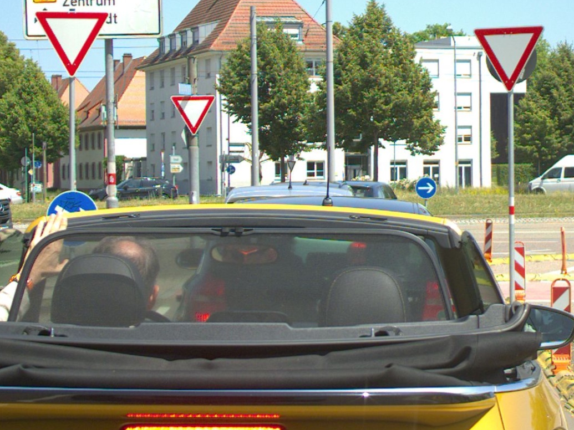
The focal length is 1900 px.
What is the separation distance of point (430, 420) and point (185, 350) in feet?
1.86

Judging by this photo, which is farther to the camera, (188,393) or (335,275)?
(335,275)

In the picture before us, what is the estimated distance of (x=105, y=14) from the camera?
21404 mm

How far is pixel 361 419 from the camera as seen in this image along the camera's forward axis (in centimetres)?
345

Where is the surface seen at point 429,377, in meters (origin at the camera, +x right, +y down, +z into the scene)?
(0.28, 0.32, 3.72)

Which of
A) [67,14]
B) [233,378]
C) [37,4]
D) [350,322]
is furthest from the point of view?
[37,4]

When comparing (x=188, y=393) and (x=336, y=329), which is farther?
(x=336, y=329)

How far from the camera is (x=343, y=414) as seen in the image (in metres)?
3.64

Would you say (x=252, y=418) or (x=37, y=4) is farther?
(x=37, y=4)

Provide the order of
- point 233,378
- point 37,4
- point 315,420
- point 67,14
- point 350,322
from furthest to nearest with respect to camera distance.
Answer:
1. point 37,4
2. point 67,14
3. point 350,322
4. point 233,378
5. point 315,420

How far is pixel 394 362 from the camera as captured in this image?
3.84 meters

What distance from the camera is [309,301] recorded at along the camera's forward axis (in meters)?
4.65

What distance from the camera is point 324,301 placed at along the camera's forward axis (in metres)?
4.66

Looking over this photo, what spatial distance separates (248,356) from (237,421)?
0.32 metres

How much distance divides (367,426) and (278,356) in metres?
0.56

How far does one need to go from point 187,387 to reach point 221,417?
18 centimetres

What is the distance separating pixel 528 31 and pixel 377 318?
56.1 ft

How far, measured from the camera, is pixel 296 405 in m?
3.64

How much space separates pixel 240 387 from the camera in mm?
3617

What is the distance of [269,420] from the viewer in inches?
136

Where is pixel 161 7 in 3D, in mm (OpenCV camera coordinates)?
(-1684, -2776, 25621)

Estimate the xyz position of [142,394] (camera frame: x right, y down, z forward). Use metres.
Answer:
(-0.28, 0.35, 3.71)

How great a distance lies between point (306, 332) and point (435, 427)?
1130 mm
